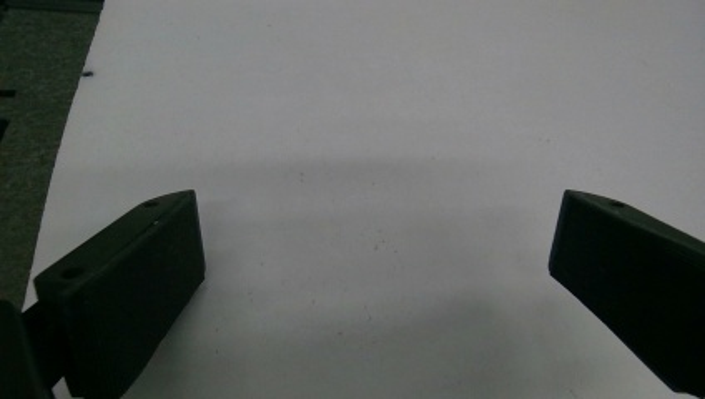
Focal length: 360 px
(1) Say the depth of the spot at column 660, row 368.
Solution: 6.8 cm
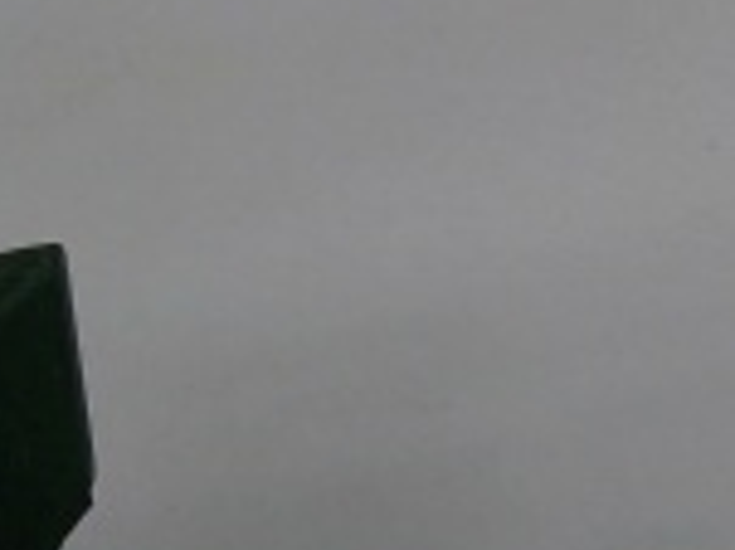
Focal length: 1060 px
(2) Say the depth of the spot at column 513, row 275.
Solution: 21.8 cm
